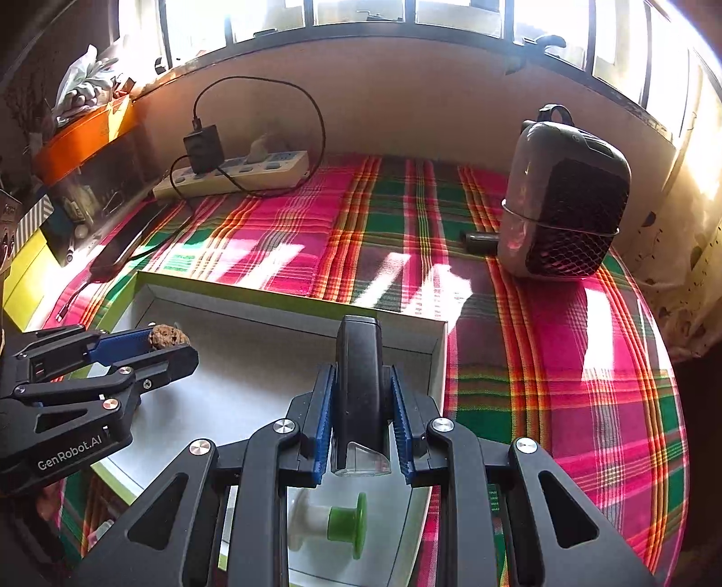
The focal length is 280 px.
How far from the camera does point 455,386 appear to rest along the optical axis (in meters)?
0.154

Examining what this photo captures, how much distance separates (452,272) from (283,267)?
0.139 m

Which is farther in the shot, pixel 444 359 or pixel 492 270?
pixel 492 270

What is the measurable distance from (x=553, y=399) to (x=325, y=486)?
149 mm

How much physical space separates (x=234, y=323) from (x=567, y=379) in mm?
241

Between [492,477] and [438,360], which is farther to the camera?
[438,360]

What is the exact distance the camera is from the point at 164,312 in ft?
0.631

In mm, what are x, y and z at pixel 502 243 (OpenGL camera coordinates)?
(118, 49, -203)

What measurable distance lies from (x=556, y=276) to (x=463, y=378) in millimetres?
126

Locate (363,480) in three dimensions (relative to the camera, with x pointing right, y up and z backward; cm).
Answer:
(0.2, -9.0, -12.0)

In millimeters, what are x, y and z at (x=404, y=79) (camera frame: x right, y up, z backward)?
(63, 308, -288)

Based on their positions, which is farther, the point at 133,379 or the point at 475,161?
the point at 475,161

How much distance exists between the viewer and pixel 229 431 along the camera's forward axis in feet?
0.447

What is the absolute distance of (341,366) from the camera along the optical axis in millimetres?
105

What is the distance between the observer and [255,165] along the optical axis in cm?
32.6

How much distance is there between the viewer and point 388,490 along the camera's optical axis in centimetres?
11.7

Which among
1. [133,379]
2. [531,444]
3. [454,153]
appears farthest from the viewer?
[454,153]

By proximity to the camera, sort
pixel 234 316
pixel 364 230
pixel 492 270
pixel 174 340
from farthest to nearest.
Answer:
pixel 364 230
pixel 492 270
pixel 234 316
pixel 174 340

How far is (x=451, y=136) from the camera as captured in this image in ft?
1.117

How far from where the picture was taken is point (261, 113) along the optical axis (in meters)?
0.348

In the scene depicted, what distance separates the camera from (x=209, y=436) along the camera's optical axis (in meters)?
0.133

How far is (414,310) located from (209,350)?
147 millimetres

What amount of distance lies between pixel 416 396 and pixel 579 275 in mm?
203
